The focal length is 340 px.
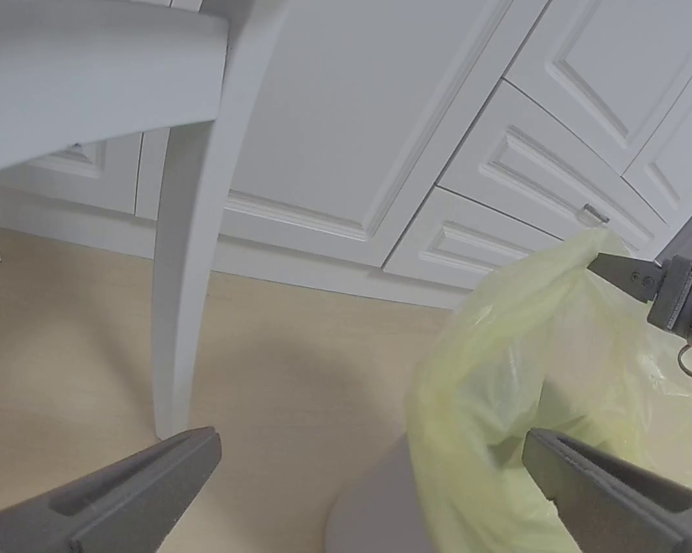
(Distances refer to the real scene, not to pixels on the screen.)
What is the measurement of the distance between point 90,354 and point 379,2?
0.524 m

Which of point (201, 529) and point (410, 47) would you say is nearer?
point (201, 529)

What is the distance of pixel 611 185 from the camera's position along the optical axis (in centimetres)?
55.2

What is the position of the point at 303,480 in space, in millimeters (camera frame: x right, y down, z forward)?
(-52, 235, 353)

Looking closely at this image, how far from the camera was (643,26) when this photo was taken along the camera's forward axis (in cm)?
32.5

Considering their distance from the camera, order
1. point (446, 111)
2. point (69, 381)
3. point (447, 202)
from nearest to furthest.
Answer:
point (69, 381)
point (446, 111)
point (447, 202)

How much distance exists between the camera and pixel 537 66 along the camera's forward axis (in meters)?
0.373

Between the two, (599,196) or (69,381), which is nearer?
(69,381)

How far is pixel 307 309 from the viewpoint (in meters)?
0.568

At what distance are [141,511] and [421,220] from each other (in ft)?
1.720

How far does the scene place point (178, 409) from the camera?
0.899ft

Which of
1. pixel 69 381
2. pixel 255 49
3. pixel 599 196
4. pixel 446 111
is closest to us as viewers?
pixel 255 49

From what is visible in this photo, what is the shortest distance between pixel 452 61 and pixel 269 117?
9.33 inches

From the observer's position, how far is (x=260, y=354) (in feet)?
1.523

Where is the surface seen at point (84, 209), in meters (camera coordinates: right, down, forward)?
(-0.374, -0.092, 0.408)

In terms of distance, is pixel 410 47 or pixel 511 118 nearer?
pixel 410 47

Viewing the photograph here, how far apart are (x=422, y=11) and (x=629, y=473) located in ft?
1.428

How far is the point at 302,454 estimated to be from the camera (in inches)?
14.89

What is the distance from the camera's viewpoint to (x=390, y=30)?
0.328m

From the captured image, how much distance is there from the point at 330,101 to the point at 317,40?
0.074 metres

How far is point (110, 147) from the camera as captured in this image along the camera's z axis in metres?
0.357

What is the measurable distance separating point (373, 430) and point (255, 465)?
0.555 feet

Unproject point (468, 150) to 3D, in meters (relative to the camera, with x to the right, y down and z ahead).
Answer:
(0.177, -0.186, 0.455)
